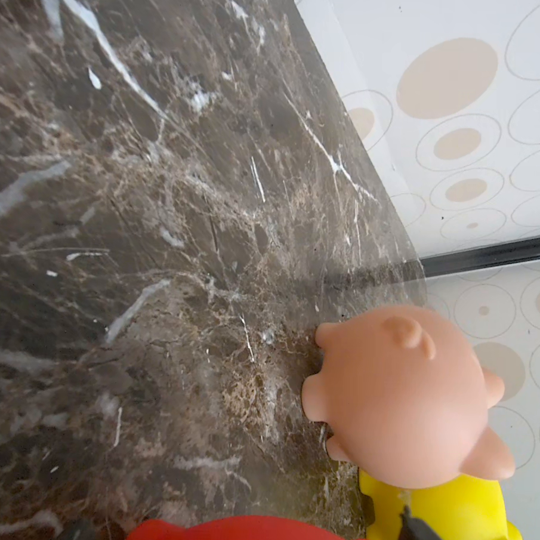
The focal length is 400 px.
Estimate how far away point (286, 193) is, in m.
0.28
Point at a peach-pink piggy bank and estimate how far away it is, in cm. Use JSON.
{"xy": [401, 392], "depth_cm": 22.9}
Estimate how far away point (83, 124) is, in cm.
14.2
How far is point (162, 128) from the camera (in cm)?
17.7
